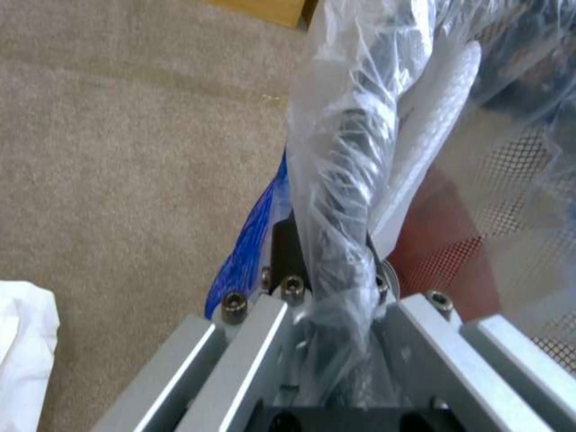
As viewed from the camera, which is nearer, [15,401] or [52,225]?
[15,401]

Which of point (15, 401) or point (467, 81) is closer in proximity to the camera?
point (467, 81)

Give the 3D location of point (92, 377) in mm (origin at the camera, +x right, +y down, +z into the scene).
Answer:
(-237, 148, 355)

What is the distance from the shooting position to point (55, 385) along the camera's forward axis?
341 mm

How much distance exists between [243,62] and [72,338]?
22.30 inches

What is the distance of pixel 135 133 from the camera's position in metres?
0.523

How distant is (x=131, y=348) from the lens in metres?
0.382

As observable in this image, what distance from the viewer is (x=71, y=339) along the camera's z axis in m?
0.363

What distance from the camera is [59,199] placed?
16.76 inches

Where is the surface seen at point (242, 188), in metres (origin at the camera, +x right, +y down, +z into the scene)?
(-0.085, -0.038, 0.562)

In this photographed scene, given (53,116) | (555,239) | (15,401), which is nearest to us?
(555,239)

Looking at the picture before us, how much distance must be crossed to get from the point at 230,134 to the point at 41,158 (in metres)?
0.312

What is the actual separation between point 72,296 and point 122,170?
0.170 meters

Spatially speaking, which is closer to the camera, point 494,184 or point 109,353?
point 494,184

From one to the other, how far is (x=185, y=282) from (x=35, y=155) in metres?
0.264

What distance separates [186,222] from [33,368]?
0.233 m

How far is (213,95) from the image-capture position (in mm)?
638

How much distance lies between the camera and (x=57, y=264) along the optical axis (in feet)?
1.282

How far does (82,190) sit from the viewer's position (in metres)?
0.444

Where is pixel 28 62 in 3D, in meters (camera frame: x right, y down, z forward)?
(-0.429, -0.191, 0.484)

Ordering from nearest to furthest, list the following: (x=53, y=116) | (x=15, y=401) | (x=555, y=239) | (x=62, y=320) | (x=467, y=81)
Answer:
(x=467, y=81) < (x=555, y=239) < (x=15, y=401) < (x=62, y=320) < (x=53, y=116)

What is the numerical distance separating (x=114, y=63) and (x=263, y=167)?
1.056 feet

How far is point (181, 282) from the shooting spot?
0.443 metres
